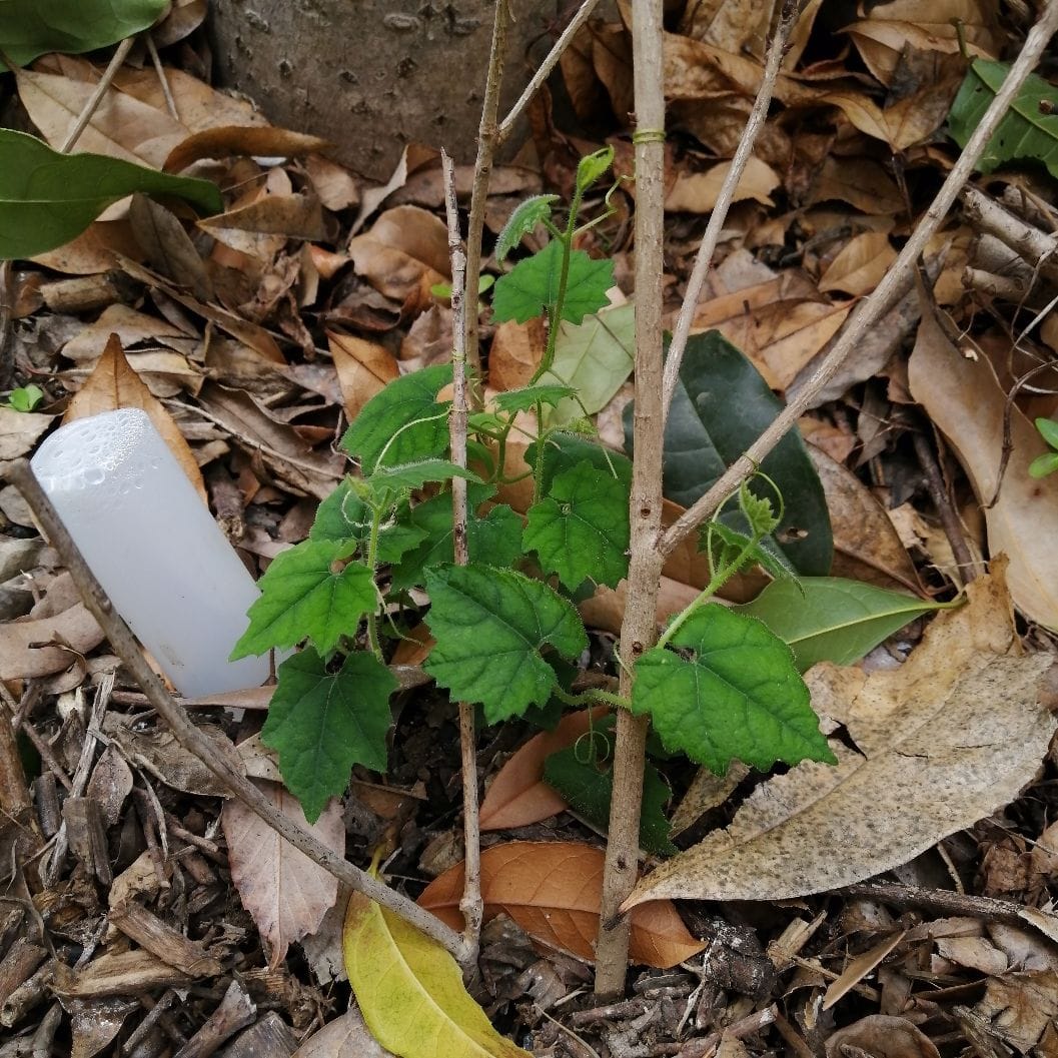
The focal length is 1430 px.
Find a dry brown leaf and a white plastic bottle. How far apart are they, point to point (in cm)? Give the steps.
Dry brown leaf: at (559, 901), depth ≈ 58.3 cm
White plastic bottle: at (153, 549), depth ≈ 59.3 cm
Offset in the image plane ≈ 22.0 cm
Depth offset = 59.3 - 58.3 = 1.0 cm
Total distance = √(offset in the image plane² + depth offset²) = √(22.0² + 1.0²) = 22.0 cm
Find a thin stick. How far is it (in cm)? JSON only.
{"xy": [460, 557], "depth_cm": 57.8}
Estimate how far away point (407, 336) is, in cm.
78.8
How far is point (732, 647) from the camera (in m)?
0.533
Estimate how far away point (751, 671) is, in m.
0.528
